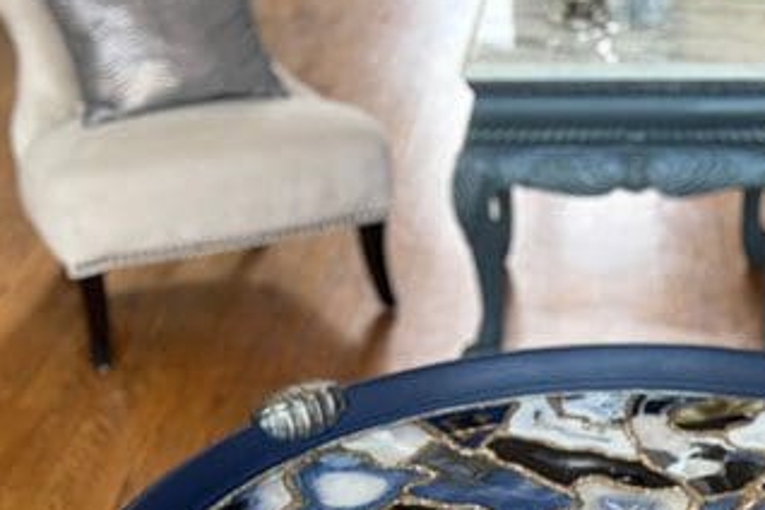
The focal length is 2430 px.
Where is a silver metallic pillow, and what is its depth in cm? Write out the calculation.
Position in the image: (159, 34)
Edges: (58, 27), (261, 42)
Size in pixels = sqrt((261 - 58)**2 + (42 - 27)**2) = 204 px
Physical size ~ 31.0 cm
Depth = focal length * physical size / size in pixels = 2430 * 31.0 / 204 = 369.3 cm
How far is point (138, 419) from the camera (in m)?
3.631
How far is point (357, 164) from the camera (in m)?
3.755
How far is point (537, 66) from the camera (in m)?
3.547
